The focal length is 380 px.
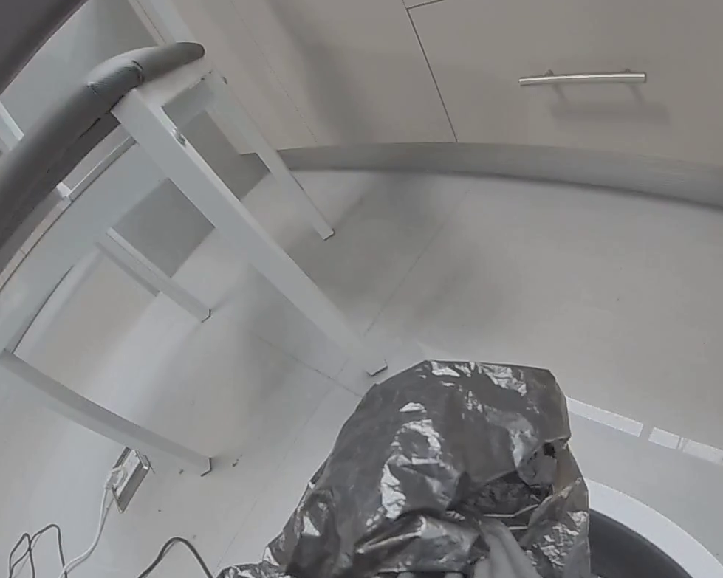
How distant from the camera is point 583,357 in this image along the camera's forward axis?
379 mm

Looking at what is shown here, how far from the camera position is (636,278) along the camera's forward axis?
40.1 cm

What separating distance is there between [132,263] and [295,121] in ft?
1.48

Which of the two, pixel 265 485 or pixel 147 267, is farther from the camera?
pixel 147 267

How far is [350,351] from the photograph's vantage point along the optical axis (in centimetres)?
48.4

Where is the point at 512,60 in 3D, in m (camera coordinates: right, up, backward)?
(0.174, 0.292, -0.415)

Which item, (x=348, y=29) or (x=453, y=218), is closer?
(x=348, y=29)

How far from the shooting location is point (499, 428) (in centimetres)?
6.9

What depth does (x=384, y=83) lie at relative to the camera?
59.2 cm

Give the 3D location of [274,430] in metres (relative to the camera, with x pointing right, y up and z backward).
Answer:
(-0.135, -0.205, -0.552)

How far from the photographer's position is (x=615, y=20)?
29.2 centimetres

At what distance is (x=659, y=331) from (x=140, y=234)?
3.891ft

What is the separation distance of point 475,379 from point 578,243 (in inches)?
19.58

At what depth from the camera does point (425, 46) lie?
0.48m

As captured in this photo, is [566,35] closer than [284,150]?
Yes

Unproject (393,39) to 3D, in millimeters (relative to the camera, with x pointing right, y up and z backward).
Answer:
(30, 363, -508)

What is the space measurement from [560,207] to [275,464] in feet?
1.89

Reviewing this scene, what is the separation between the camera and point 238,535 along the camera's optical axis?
46.8 centimetres

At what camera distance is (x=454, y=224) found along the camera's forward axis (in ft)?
2.10

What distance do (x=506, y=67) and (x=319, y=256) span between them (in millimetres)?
486

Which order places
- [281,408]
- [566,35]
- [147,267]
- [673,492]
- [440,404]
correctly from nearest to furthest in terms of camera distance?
[440,404] < [673,492] < [566,35] < [281,408] < [147,267]

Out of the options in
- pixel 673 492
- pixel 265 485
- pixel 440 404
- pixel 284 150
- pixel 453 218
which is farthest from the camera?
pixel 284 150

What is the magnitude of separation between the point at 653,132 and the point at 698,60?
10.7 centimetres
